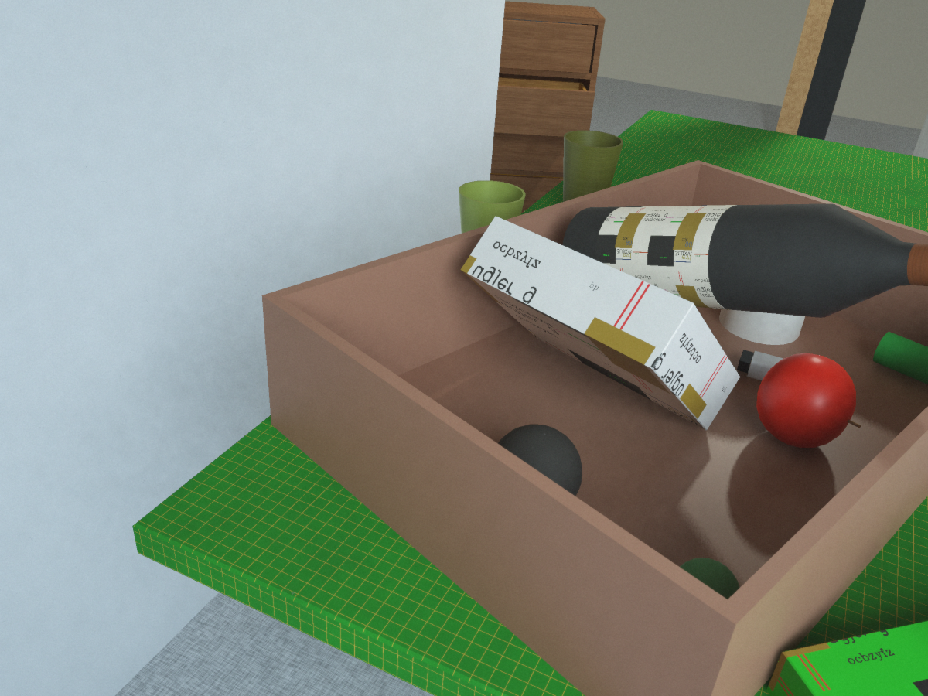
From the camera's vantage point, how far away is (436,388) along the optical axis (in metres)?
0.720

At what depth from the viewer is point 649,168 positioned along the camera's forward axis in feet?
4.330

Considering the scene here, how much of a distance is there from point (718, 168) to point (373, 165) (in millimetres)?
657

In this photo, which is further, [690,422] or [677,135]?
[677,135]

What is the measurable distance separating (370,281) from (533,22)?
172.7 centimetres

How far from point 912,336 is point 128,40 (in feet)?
2.928

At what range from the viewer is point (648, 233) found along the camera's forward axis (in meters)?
0.695

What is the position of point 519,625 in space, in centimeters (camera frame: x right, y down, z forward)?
(3.4, 16.9, 49.0)

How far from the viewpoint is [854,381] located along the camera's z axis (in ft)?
2.549

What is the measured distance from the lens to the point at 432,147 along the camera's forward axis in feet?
5.226

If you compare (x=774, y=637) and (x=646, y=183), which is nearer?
(x=774, y=637)

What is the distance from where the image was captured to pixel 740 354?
2.650 ft

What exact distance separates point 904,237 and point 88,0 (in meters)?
0.861

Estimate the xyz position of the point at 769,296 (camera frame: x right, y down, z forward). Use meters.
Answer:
(0.237, -0.040, 0.625)

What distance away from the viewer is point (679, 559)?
1.828ft

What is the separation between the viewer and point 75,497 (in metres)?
0.983

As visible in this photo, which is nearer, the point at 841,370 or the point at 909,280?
the point at 909,280

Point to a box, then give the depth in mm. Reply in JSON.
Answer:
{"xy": [605, 320], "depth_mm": 597}
